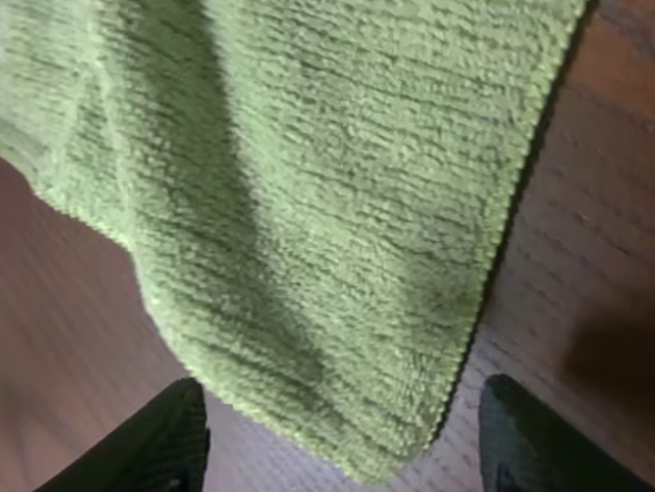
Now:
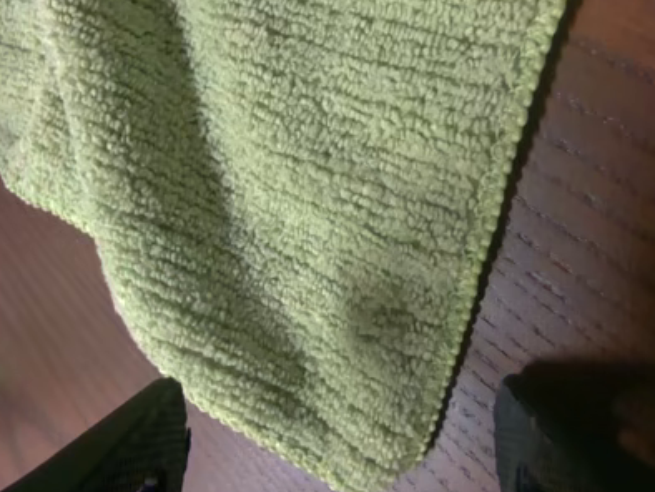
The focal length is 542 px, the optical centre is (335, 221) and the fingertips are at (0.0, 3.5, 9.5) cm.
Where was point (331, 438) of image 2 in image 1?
[346, 428]
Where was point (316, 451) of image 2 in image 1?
[332, 440]
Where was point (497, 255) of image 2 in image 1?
[501, 265]
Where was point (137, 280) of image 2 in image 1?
[172, 281]
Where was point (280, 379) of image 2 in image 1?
[300, 375]
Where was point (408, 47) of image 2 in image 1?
[427, 83]
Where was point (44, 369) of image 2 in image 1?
[56, 369]
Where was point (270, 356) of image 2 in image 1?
[291, 354]
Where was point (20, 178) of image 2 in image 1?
[51, 186]
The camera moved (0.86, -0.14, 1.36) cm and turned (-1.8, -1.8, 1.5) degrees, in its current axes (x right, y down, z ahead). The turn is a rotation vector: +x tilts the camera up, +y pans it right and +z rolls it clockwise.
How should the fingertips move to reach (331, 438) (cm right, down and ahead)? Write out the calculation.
In image 1: (346, 428)
Lens distortion: small
Without the rotation = (346, 428) rotated by (1.8, 1.8, -1.5) degrees = (368, 408)
Disparity in x = 368 - 331 = 37 px
Pixels from centre = 368 - 335 = 33 px
Depth = (focal length × move right - pixels from centre × move ahead) / disparity = (542 × 0.86 - 33 × 1.36) / 37 = (466.12 - 44.88) / 37 = 421.24 / 37 = 11.4 cm
Right of the camera = (x - centre x) × depth / focal length = (331 - 335) × 11.4 / 542 = -0.1 cm
Down from the camera = (y - centre y) × depth / focal length = (438 - 221) × 11.4 / 542 = 4.6 cm
From the fingertips = (right, down, depth) - fingertips = (-0.1, 4.6, 11.4) - (0.0, 3.5, 9.5) = (-0.1, 1.1, 1.9) cm
Would closing now pinch that exact spot? maybe
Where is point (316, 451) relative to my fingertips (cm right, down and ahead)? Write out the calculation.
In image 1: (332, 440)
Lens distortion: small
Without the rotation = (332, 440) rotated by (1.8, 1.8, -1.5) degrees = (354, 420)
Disparity in x = 354 - 316 = 38 px
Pixels from centre = 354 - 335 = 19 px
Depth = (focal length × move right - pixels from centre × move ahead) / disparity = (542 × 0.86 - 19 × 1.36) / 38 = (466.12 - 25.84) / 38 = 440.28 / 38 = 11.6 cm
Right of the camera = (x - centre x) × depth / focal length = (316 - 335) × 11.6 / 542 = -0.4 cm
Down from the camera = (y - centre y) × depth / focal length = (451 - 221) × 11.6 / 542 = 4.9 cm
From the fingertips = (right, down, depth) - fingertips = (-0.4, 4.9, 11.6) - (0.0, 3.5, 9.5) = (-0.4, 1.4, 2.1) cm
Would closing now pinch that exact spot? no
